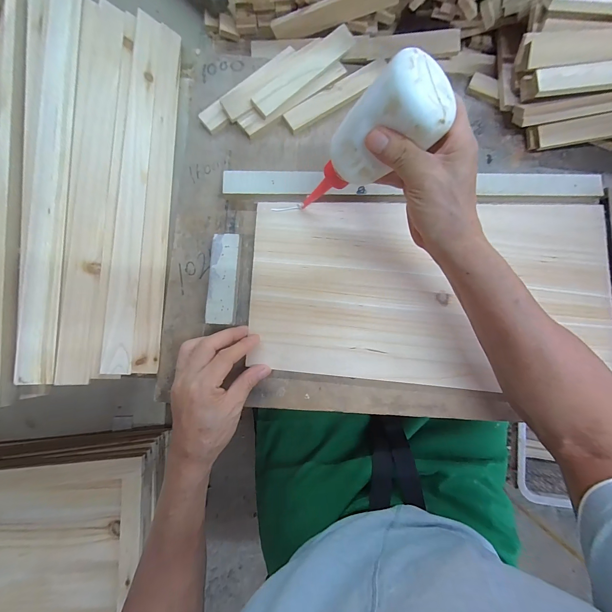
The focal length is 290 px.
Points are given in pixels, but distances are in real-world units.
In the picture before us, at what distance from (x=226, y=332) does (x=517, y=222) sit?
14.93 inches

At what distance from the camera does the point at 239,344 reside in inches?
12.18

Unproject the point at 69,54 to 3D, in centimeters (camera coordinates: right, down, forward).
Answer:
(-26.6, -28.3, 32.8)

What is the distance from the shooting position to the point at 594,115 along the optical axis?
0.352 meters

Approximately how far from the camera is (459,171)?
223 millimetres

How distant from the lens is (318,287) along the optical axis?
1.112ft

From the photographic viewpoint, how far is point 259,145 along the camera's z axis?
1.225 ft

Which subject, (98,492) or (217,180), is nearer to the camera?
(217,180)

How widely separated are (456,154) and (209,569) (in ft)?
4.218

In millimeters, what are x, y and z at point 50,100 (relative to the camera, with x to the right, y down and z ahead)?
(-275, -221, 314)

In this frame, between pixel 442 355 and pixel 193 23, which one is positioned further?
pixel 193 23

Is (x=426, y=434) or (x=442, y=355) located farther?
(x=426, y=434)

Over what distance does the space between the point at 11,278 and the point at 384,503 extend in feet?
1.530

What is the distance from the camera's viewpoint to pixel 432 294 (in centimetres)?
34.4

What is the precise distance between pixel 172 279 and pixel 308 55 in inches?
13.05

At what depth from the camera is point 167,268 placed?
349mm

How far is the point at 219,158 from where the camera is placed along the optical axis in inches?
14.57

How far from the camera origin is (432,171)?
22.1cm

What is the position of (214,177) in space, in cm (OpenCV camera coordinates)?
(-11.5, -16.2, 36.6)

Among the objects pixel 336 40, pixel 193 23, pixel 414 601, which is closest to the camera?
pixel 414 601

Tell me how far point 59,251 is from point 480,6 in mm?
556

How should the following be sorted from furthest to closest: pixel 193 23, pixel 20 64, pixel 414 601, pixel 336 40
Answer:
pixel 193 23
pixel 336 40
pixel 20 64
pixel 414 601

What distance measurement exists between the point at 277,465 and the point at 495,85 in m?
0.591
